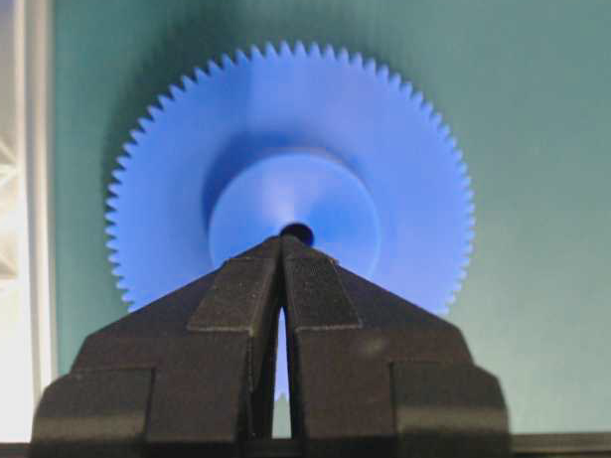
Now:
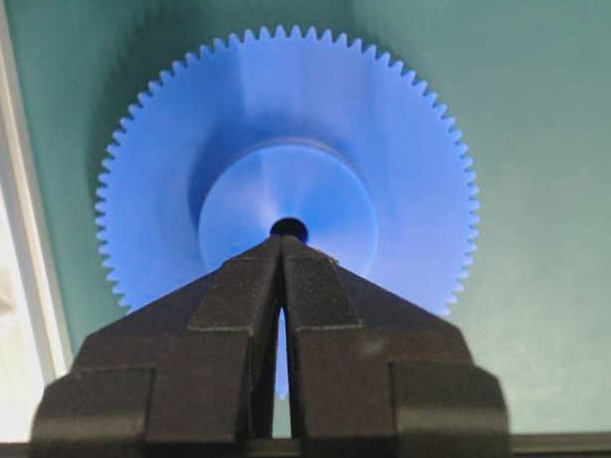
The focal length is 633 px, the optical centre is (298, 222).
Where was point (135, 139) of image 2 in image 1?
[153, 140]
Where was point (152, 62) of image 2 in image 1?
[175, 68]
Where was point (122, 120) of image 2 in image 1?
[141, 120]
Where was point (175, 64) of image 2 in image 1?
[197, 70]
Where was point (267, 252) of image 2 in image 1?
on the gripper
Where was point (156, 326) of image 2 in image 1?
on the gripper
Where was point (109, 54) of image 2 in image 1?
[134, 57]
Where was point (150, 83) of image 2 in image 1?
[173, 88]
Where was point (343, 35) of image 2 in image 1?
[358, 58]
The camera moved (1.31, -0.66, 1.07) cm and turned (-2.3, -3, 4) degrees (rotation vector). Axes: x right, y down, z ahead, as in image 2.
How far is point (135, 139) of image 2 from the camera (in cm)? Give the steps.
Match in image 1: (153, 140)
Lens distortion: small
Corrected for the turn = (153, 140) rotated by (2.3, 3, -4) degrees = (181, 124)
Parallax in x = 181 - 135 = 46 px
Pixels from centre = 181 - 298 = -117 px
Depth = (focal length * move right - pixels from centre * move ahead) / parallax = (633 * 1.31 - (-117) * 1.07) / 46 = (829.23 - (-125.19)) / 46 = 954.42 / 46 = 20.7 cm
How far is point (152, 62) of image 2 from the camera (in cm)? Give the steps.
Match in image 1: (175, 68)
Lens distortion: small
Corrected for the turn = (175, 68) rotated by (2.3, 3, -4) degrees = (197, 50)
Parallax in x = 197 - 152 = 45 px
Pixels from centre = 197 - 298 = -101 px
Depth = (focal length * move right - pixels from centre * move ahead) / parallax = (633 * 1.31 - (-101) * 1.07) / 45 = (829.23 - (-108.07)) / 45 = 937.3 / 45 = 20.8 cm
